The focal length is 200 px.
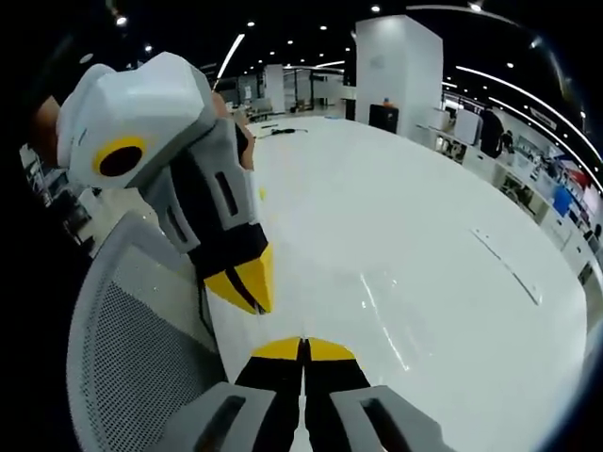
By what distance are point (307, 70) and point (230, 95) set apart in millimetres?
2466

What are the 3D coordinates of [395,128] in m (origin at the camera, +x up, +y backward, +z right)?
(1.454, -2.071, 1.206)

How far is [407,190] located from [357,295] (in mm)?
390

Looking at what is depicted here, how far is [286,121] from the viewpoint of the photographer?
1366 millimetres

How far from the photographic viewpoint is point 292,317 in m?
0.249

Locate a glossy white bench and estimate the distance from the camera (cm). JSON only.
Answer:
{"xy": [424, 245], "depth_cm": 33.9}

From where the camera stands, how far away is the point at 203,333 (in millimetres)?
239

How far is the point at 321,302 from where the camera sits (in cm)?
26.4

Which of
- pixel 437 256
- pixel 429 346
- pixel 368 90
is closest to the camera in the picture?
pixel 429 346

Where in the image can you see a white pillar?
(396, 61)

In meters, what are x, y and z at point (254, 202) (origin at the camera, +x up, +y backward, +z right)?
(0.022, -0.112, -0.027)

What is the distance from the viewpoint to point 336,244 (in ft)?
1.143

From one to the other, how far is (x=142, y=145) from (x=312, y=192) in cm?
44.7

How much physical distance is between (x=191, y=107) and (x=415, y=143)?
129.3 cm

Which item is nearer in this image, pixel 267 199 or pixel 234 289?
pixel 234 289

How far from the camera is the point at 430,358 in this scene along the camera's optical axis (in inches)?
7.34

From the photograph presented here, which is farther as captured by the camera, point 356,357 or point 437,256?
point 437,256

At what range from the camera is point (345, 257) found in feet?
1.066

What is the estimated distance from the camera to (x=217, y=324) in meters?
0.238
